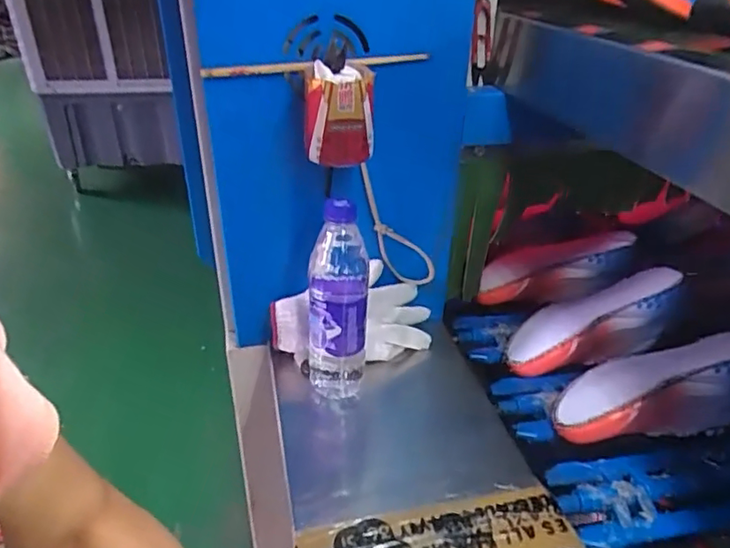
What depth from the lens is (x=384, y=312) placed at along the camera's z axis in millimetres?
701

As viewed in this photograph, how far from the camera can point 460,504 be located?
52.3cm

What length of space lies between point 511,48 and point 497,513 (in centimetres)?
47.7

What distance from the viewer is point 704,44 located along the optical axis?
513 mm

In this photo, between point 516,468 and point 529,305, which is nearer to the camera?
point 516,468

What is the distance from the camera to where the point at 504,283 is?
2.724 feet

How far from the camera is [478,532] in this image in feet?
1.635

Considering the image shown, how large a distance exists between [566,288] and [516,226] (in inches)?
6.08

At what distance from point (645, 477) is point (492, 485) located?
0.174 m

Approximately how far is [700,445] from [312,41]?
0.602m

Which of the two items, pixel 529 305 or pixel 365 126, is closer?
pixel 365 126

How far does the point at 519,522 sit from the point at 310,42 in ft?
1.666

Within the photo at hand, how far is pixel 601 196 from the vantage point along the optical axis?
75.2 centimetres

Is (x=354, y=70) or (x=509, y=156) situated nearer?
(x=354, y=70)

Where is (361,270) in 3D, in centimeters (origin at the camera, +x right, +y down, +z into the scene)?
(-0.4, -0.3, 58.7)

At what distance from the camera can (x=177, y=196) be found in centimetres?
269.5

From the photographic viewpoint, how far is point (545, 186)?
0.753m

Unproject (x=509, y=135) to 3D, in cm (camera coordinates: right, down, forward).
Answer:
(17.4, -16.6, 68.4)

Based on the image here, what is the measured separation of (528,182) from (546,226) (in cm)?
18.9

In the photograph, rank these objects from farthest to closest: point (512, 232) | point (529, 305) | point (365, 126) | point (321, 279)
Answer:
point (512, 232)
point (529, 305)
point (321, 279)
point (365, 126)

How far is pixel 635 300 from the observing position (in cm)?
72.2

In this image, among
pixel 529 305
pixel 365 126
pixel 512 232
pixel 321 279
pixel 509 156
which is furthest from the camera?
pixel 512 232

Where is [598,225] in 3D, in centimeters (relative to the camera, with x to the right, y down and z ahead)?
(38.6, -7.9, 93.9)
